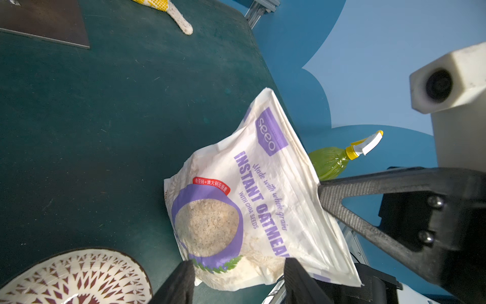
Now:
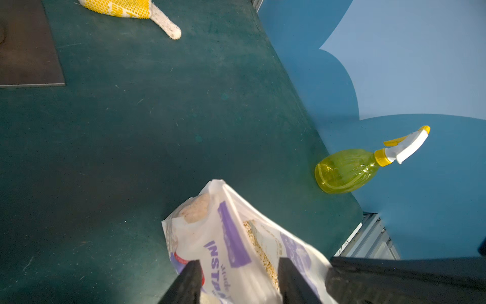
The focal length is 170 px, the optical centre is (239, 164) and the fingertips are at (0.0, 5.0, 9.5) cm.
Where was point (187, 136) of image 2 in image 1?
[197, 116]
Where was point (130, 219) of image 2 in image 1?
[146, 178]
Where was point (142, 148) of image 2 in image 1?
[158, 118]
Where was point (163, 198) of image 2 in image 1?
[175, 164]
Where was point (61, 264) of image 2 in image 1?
[80, 209]
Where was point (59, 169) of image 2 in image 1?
[81, 122]
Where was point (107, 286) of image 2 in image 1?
[124, 237]
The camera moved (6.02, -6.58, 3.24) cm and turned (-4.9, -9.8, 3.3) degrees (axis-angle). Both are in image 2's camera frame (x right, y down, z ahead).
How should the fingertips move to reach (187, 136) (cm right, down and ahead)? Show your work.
Match in image 1: (197, 116)
Lens distortion: small
Without the rotation = (197, 116) rotated by (4.9, 9.8, -3.3) degrees = (223, 103)
Shift in x = 223 - 187 = 36 px
Pixels from centre = 223 - 239 = -16 px
Depth = (focal length * move right - pixels from centre * move ahead) / shift = (170 * 6.02 - (-16) * 3.24) / 36 = (1023.4 - (-51.84)) / 36 = 1075.24 / 36 = 29.9 cm
Right of the camera ≈ -9.2 cm
Down from the camera ≈ -4.7 cm
Offset = (right, down, depth) - fingertips = (-9.2, -4.7, 29.9) - (0.0, 5.0, 9.5) = (-9.2, -9.7, 20.4) cm
Is that point where the fingertips would close? no
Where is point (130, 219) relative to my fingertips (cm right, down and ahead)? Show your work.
Match in image 1: (146, 178)
Lens distortion: small
Without the rotation = (146, 178) rotated by (4.9, 9.8, -3.3) degrees = (182, 167)
Shift in x = 182 - 130 = 52 px
Pixels from centre = 182 - 239 = -57 px
Depth = (focal length * move right - pixels from centre * move ahead) / shift = (170 * 6.02 - (-57) * 3.24) / 52 = (1023.4 - (-184.68)) / 52 = 1208.08 / 52 = 23.2 cm
Right of the camera ≈ -14.9 cm
Down from the camera ≈ 6.9 cm
Offset = (right, down, depth) - fingertips = (-14.9, 6.9, 23.2) - (0.0, 5.0, 9.5) = (-14.9, 1.9, 13.7) cm
Is that point where the fingertips would close? no
